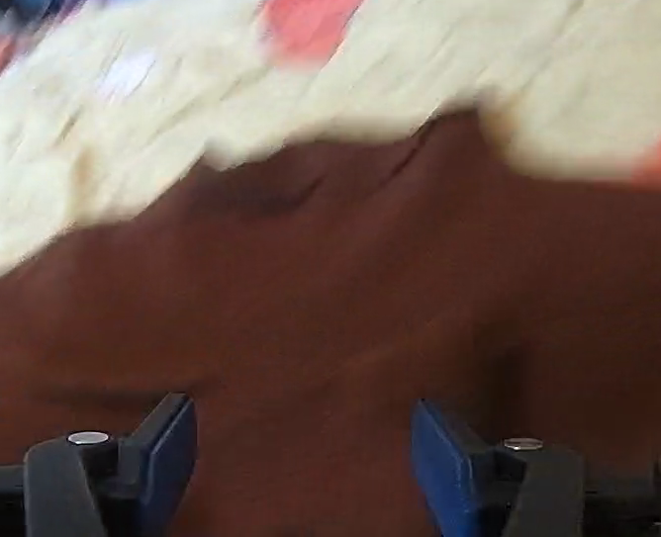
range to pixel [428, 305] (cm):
23.7
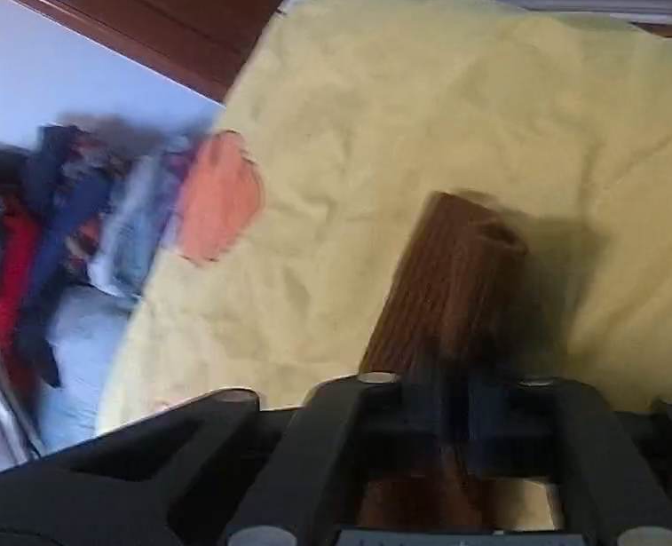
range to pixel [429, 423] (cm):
9.8
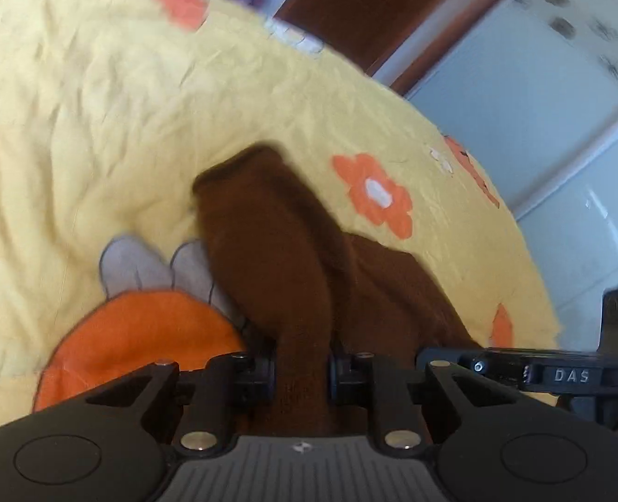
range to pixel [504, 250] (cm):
46.0
